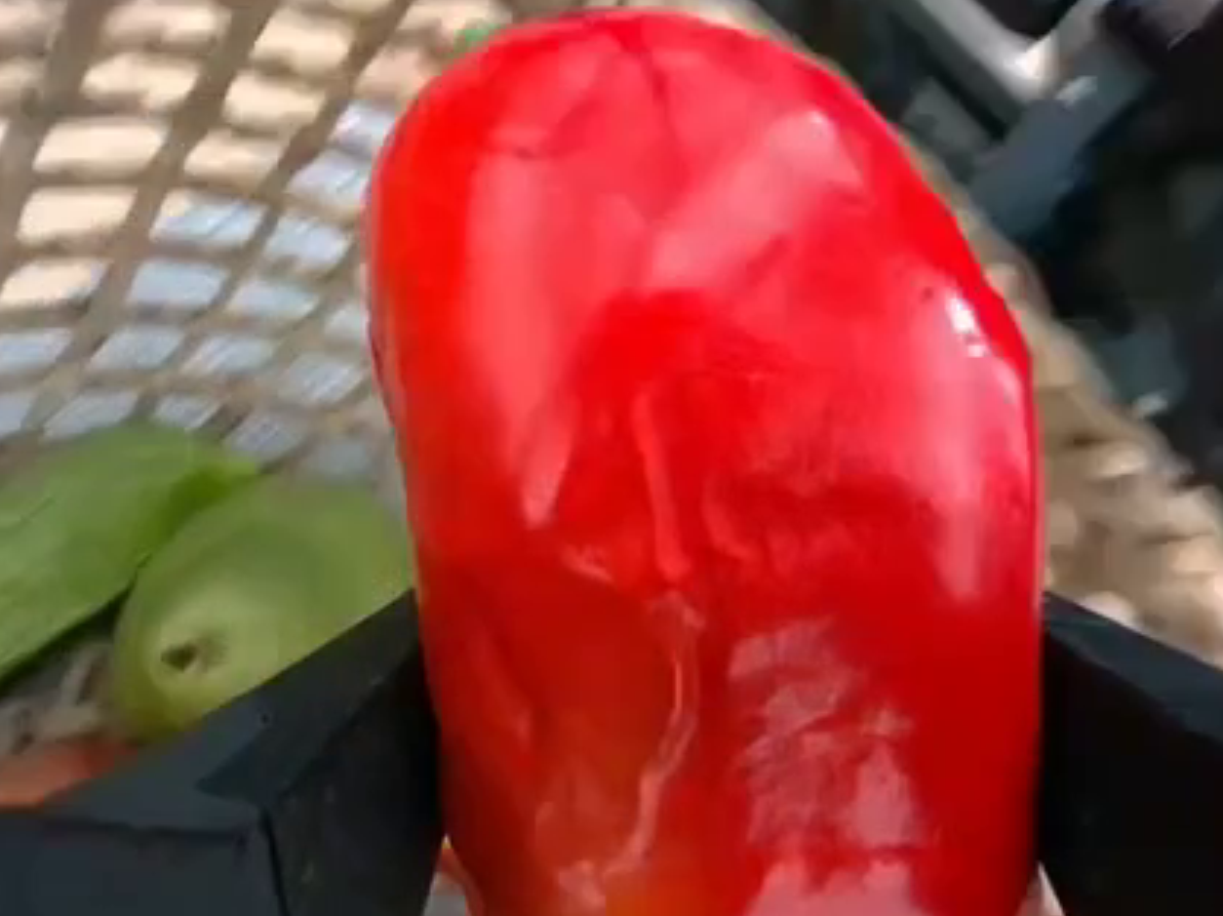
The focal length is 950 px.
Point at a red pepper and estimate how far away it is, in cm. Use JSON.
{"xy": [700, 355], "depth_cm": 7.3}
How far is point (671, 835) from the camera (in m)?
0.075
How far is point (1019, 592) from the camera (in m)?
0.080
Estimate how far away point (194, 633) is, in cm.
20.1
